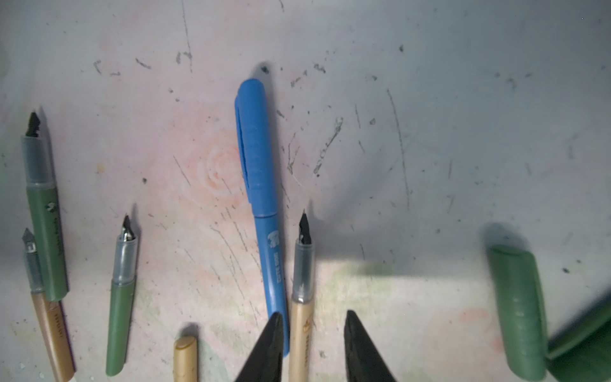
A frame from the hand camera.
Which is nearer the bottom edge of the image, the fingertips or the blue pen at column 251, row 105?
the fingertips

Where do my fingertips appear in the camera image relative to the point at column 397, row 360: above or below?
above

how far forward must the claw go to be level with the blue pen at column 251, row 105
1.6 in

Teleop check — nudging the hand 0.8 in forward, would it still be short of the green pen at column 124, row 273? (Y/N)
Y

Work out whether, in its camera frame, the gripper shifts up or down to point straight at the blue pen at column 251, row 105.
up

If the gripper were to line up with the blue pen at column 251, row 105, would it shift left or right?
left

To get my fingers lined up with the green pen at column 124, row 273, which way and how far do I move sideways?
left by 4.6 in

